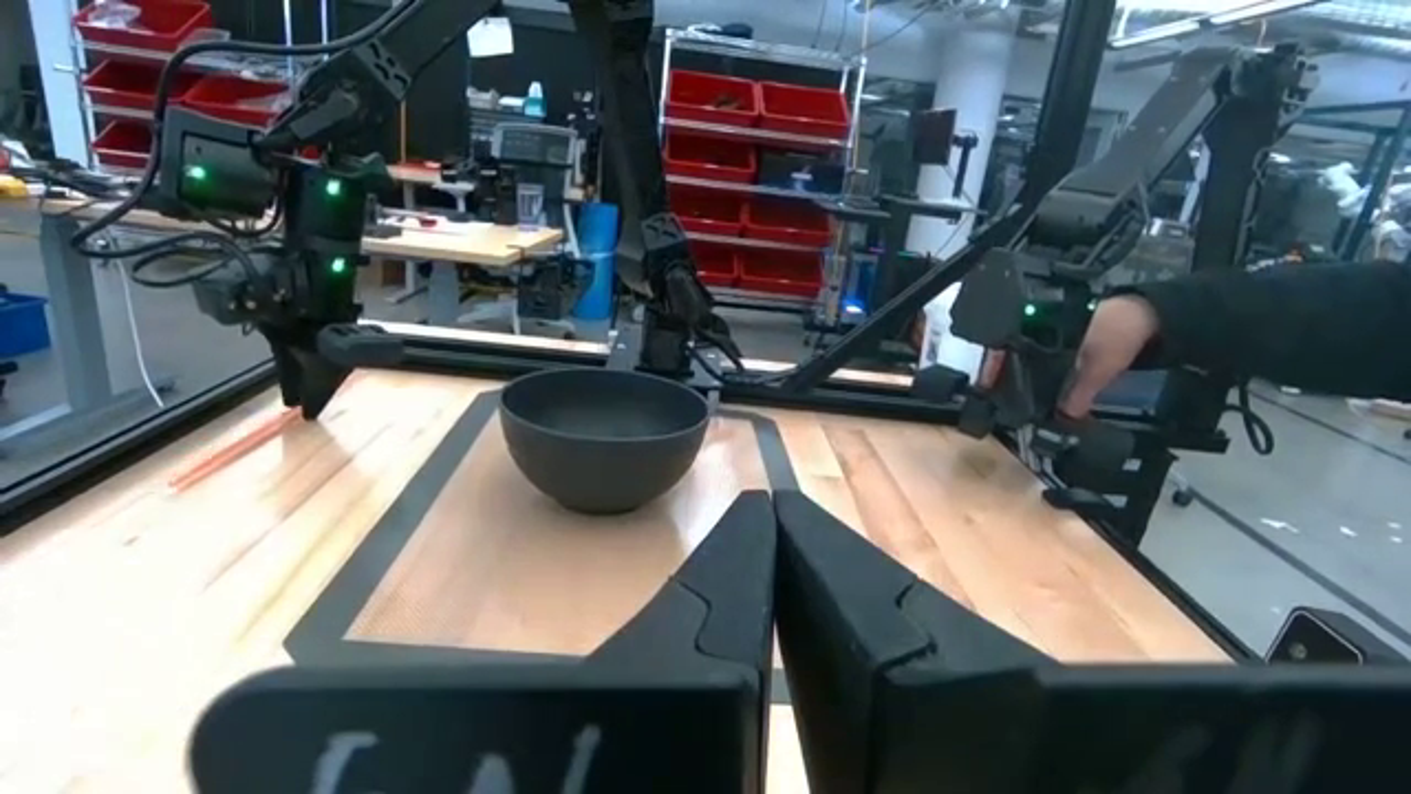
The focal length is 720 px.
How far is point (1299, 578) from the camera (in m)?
2.378
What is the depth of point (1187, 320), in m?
0.603
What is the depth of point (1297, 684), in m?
0.034
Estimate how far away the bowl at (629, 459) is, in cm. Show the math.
Physical size ≈ 13.1 cm
Edge pixels: (508, 441), (702, 441)
Size in pixels = 702 − 508 = 194 px
Distance = focal length × physical size / size in pixels = 720 × 13.1 / 194 = 48.6 cm
